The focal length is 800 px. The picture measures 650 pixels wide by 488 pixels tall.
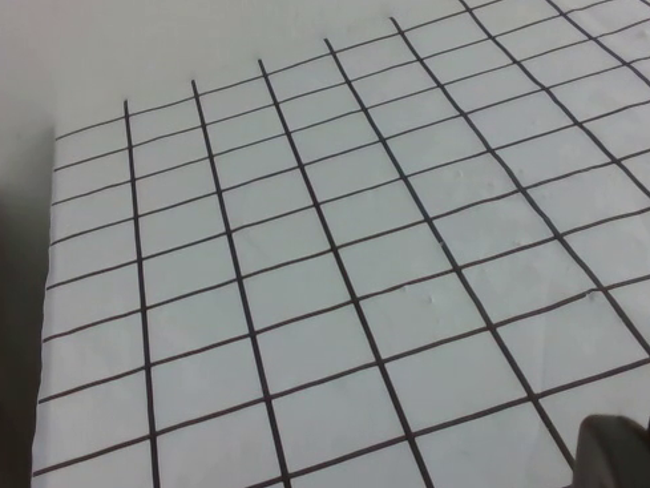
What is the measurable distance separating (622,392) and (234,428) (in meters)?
0.150

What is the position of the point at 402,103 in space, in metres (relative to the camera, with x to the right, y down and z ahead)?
(0.047, -0.085, 0.490)

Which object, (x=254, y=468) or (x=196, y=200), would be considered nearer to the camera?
(x=254, y=468)

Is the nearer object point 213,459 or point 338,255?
point 213,459

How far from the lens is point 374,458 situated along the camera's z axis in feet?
0.977

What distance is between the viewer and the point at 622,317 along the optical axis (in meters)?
0.327

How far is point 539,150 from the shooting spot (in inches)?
16.78

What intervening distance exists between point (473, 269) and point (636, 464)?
10.84 inches

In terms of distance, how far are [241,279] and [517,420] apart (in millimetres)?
154

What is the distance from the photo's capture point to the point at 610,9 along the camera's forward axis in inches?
20.68

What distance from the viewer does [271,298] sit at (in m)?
0.377

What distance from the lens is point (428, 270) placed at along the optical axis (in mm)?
371

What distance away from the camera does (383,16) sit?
58.2 cm

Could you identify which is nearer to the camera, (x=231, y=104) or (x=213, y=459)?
(x=213, y=459)

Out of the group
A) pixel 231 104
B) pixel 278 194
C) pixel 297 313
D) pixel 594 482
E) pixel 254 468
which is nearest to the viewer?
pixel 594 482

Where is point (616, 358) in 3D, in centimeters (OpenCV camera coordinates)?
(11.3, 4.4, 31.2)

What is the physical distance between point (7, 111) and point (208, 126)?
135mm

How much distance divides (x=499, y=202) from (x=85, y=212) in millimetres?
233

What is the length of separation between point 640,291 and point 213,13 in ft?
1.111

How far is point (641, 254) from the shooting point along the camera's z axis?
0.352 meters

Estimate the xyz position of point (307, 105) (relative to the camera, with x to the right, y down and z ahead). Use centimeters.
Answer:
(-1.1, -8.7, 51.1)

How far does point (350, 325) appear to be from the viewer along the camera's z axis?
1.159 ft

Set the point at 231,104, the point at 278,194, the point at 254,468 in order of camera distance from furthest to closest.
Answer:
the point at 231,104
the point at 278,194
the point at 254,468
